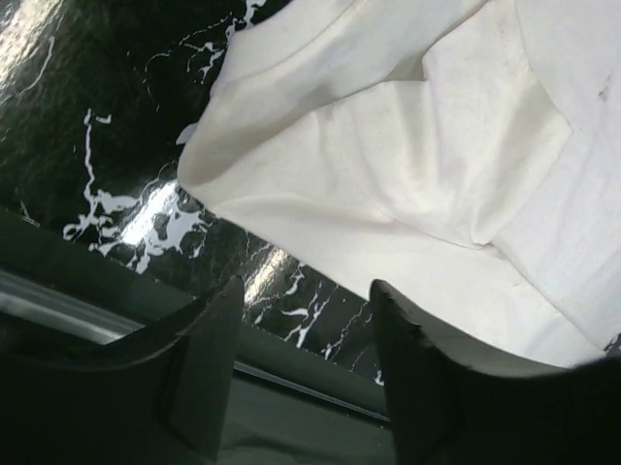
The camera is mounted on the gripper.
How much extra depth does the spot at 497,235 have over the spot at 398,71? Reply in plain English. Looks like 109 millimeters.
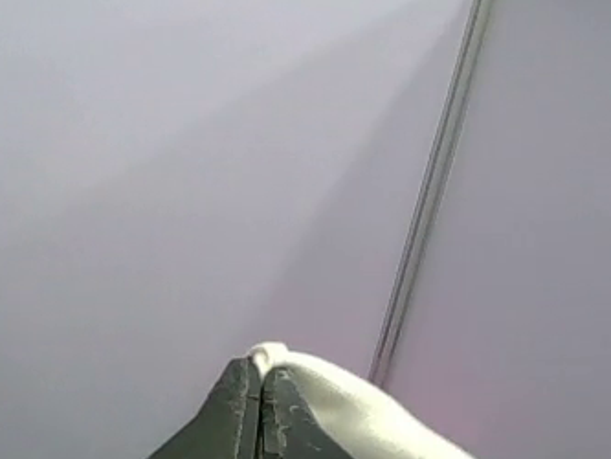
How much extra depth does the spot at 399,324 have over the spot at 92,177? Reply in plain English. Looks like 402 millimeters.
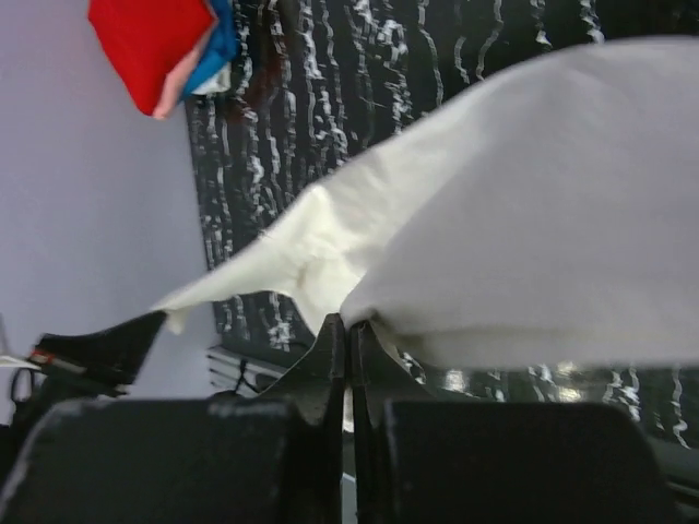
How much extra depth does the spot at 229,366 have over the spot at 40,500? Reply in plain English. Looks like 821 millimeters.
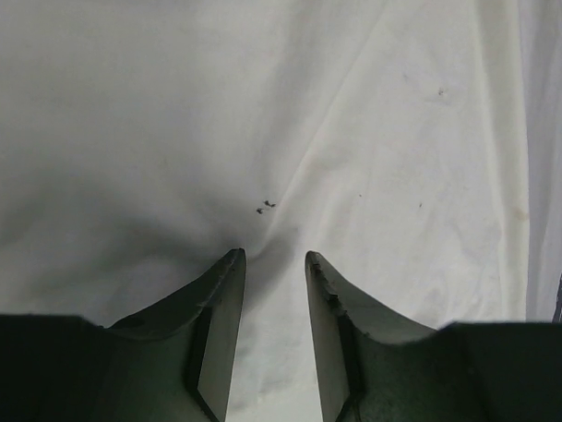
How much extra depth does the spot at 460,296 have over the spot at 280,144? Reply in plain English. Looks like 135 millimeters.
